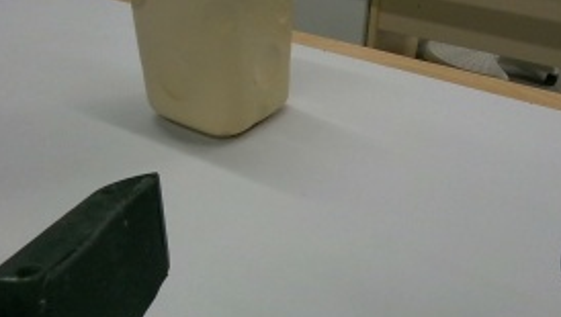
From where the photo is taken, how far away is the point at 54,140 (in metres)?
0.302

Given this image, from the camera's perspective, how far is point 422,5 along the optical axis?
138.6 centimetres

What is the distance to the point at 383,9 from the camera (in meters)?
1.466

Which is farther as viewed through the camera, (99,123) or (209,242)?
(99,123)

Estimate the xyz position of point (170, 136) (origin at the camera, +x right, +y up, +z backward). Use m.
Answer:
(-0.073, 0.015, -0.308)

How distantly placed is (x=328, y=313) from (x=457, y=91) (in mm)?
266

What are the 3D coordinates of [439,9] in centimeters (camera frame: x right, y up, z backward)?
(50.1, 47.2, -136.1)

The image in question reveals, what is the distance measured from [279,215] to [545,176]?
0.174 metres

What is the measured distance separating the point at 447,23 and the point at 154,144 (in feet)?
4.280

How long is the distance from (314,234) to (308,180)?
46 millimetres

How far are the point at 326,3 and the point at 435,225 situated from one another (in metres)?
1.426

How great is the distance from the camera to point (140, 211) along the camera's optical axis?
84 millimetres

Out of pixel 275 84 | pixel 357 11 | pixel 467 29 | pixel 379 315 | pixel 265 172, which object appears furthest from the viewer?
pixel 357 11

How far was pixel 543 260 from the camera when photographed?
208 mm

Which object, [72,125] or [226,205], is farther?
[72,125]

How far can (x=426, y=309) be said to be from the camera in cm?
18.6

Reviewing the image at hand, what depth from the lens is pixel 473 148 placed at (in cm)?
29.8

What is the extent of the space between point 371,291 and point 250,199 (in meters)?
0.087

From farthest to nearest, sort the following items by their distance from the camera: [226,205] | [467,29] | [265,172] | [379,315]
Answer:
[467,29] → [265,172] → [226,205] → [379,315]

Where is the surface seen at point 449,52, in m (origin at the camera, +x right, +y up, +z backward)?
(0.736, 0.464, -1.875)

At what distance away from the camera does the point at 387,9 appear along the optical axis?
4.781 feet

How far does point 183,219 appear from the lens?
237 millimetres

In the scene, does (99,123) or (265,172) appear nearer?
(265,172)
